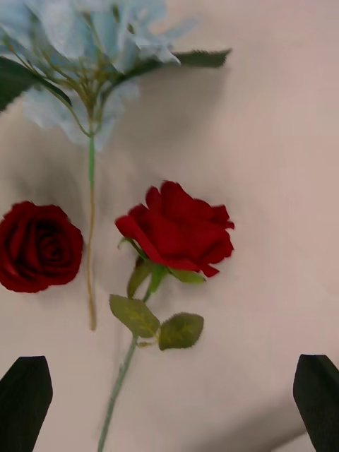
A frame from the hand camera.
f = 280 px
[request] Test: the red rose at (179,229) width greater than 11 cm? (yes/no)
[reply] no
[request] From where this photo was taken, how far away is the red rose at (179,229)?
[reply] 19.9 cm
